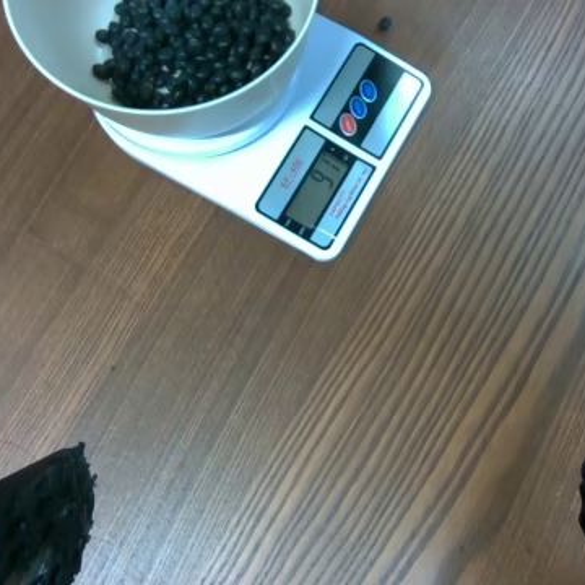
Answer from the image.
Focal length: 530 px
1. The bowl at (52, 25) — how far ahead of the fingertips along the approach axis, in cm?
26.1 cm
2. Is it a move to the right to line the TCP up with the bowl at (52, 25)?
nope
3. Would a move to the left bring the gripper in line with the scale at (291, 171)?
yep
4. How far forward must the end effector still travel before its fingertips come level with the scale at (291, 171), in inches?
10.7 in
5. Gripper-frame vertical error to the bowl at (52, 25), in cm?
7.9 cm up
